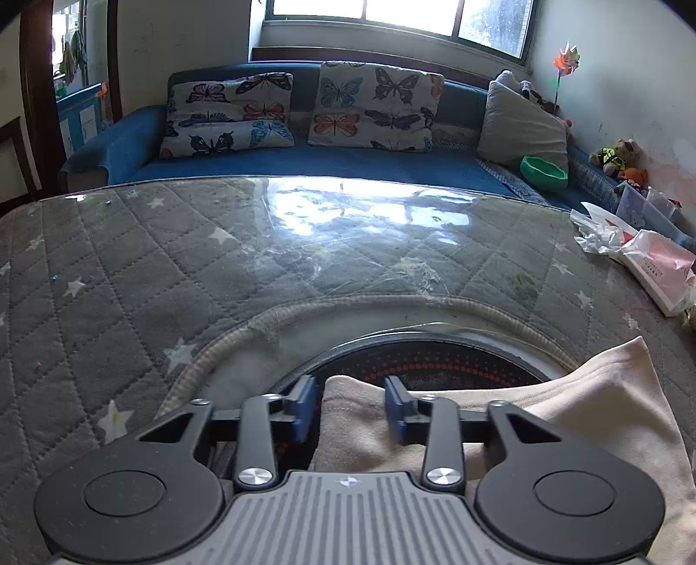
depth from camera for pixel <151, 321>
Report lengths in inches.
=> 7.4
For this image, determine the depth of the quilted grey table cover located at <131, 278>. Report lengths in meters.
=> 0.211
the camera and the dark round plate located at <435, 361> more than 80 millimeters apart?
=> Yes.
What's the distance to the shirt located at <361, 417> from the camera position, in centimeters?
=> 13.8
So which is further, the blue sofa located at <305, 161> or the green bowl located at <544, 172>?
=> green bowl
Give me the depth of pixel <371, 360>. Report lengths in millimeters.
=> 191
